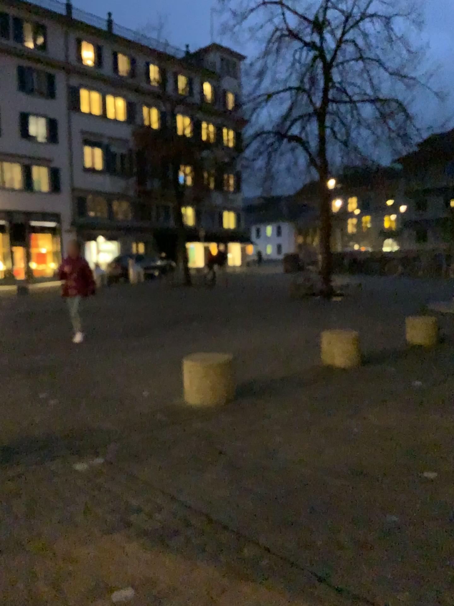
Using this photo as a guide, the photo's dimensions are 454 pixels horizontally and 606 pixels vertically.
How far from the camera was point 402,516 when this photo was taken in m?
2.70

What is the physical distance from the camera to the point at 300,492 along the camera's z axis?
2.97m

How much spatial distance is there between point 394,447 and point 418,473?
0.44 metres

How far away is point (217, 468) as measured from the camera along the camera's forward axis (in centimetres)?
331

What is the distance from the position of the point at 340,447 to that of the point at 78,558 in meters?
2.05

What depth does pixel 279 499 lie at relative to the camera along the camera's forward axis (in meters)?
2.88

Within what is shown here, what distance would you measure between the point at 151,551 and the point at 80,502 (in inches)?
26.6

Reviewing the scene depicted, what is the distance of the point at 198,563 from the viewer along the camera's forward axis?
88.7 inches

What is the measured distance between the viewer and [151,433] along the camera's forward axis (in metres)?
3.98

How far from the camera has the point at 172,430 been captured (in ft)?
13.3

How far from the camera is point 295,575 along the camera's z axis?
2.19 m

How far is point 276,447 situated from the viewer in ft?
12.1

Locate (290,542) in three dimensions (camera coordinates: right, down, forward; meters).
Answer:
(0.31, 1.18, 2.45)

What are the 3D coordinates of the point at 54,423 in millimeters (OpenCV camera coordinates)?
(-1407, 1043, 4160)

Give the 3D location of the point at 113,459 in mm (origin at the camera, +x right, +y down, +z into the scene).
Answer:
(-763, 1104, 3441)
